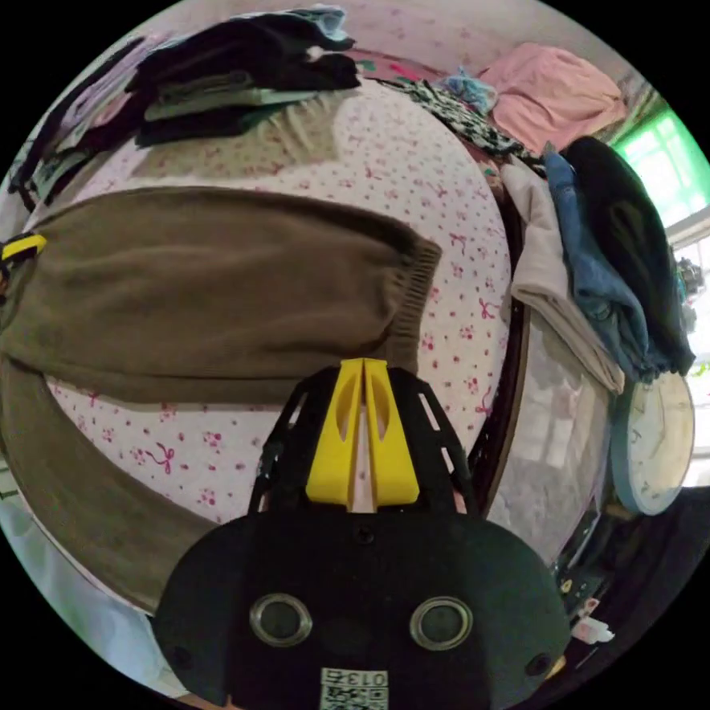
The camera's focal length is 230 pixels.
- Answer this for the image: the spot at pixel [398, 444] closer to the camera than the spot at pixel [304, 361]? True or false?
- True
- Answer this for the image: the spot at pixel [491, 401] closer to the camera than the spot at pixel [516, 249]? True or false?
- True
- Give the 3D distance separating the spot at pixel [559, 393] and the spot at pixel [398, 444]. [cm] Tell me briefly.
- Best guess: 25.6 cm.
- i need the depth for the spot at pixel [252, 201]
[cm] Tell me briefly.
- Somewhere near 18.6 cm.
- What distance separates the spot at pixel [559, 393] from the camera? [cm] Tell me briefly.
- 19.6 cm.
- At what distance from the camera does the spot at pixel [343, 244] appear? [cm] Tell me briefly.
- Close to 19.4 cm.
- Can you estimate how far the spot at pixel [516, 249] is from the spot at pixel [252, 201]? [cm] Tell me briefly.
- About 34.2 cm apart.
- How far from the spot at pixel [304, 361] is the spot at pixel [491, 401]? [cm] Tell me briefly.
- Looks like 18.8 cm.
